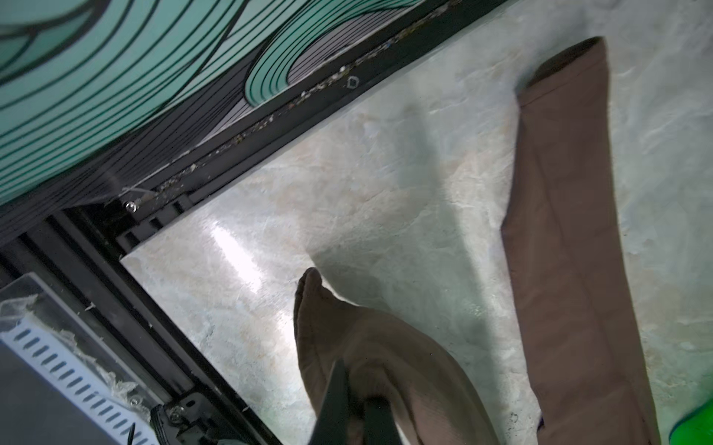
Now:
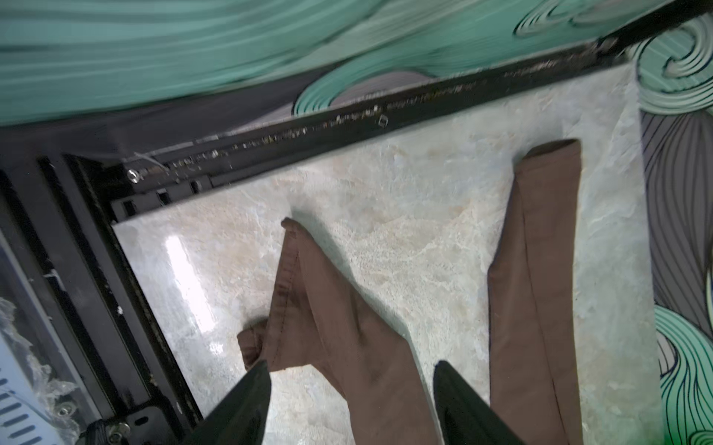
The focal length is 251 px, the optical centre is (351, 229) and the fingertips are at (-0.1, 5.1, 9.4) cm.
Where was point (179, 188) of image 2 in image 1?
[165, 212]
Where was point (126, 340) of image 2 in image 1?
[162, 346]
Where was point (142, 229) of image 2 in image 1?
[142, 258]
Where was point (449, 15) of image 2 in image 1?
out of view
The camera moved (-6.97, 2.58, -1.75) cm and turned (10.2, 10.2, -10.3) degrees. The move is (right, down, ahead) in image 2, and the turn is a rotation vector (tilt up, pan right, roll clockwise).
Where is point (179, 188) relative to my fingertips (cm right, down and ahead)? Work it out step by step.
Match in image 1: (165, 212)
Lens distortion: small
Corrected for the turn = (165, 212) rotated by (-10.2, -10.2, 10.3) degrees = (90, 215)
Disparity in x = 90 − 179 = -89 px
Pixels from centre = 90 − 351 = -261 px
Depth = (focal length × move right − pixels from centre × move ahead) ÷ disparity = (251 × (-6.97) − (-261) × (-1.75)) ÷ (-89) = (-1749.47 − 456.75) ÷ (-89) = -2206.22 ÷ (-89) = 24.8 cm
Right of the camera ≈ -17.0 cm
Down from the camera ≈ -3.8 cm
From the fingertips = (right, down, depth) − fingertips = (-17.0, -3.8, 24.8) − (-0.1, 5.1, 9.4) = (-16.9, -8.9, 15.4) cm
Between the fingers? no
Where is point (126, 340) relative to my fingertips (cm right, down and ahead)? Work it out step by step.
Match in image 1: (162, 346)
Lens distortion: small
Corrected for the turn = (162, 346) rotated by (-10.2, -10.2, 10.3) degrees = (22, 383)
Disparity in x = 22 − 126 = -104 px
Pixels from centre = 22 − 351 = -329 px
Depth = (focal length × move right − pixels from centre × move ahead) ÷ disparity = (251 × (-6.97) − (-329) × (-1.75)) ÷ (-104) = (-1749.47 − 575.75) ÷ (-104) = -2325.22 ÷ (-104) = 22.4 cm
Right of the camera ≈ -20.2 cm
Down from the camera ≈ 9.3 cm
From the fingertips = (right, down, depth) − fingertips = (-20.2, 9.3, 22.4) − (-0.1, 5.1, 9.4) = (-20.1, 4.2, 13.0) cm
Between the fingers? no
